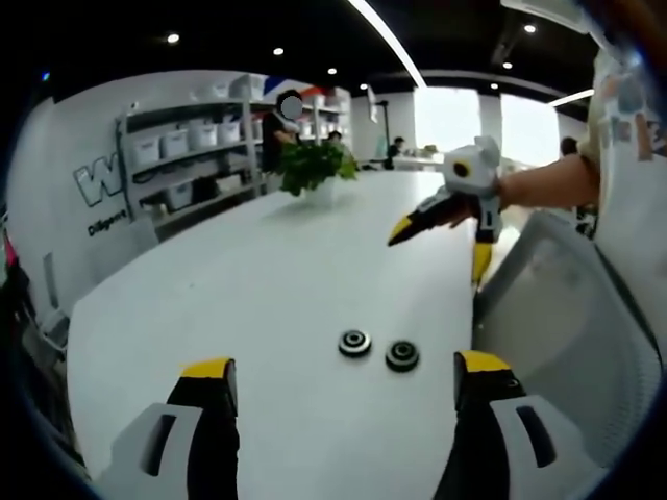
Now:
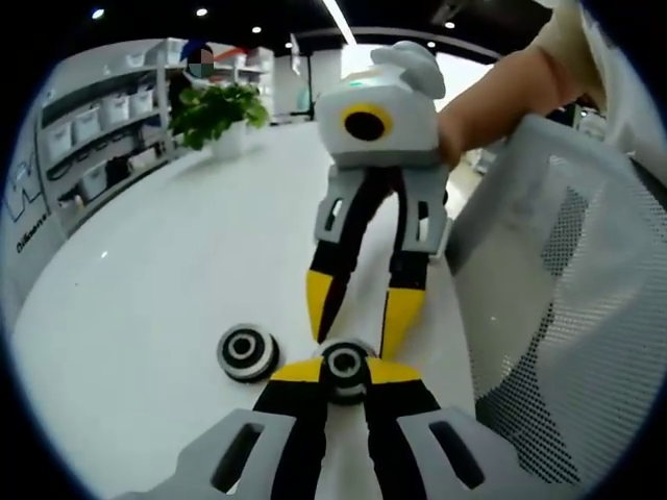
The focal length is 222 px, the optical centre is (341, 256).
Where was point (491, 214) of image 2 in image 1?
[508, 279]
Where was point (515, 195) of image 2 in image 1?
[523, 267]
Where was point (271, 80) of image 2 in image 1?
[349, 121]
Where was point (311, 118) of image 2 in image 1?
[389, 166]
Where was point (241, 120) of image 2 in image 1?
[333, 175]
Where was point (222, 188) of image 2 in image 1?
[324, 236]
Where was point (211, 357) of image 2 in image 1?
[330, 344]
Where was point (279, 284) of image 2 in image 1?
[372, 312]
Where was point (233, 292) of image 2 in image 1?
[344, 312]
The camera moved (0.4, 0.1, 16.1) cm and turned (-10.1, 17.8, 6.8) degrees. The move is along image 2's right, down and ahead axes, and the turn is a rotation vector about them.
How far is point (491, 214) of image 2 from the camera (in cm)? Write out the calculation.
Match in image 1: (508, 279)
Lens distortion: too large to triangulate
Depth ≈ 21.6 cm
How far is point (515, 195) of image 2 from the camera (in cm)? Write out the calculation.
Match in image 1: (523, 267)
Lens distortion: too large to triangulate
Depth ≈ 18.3 cm
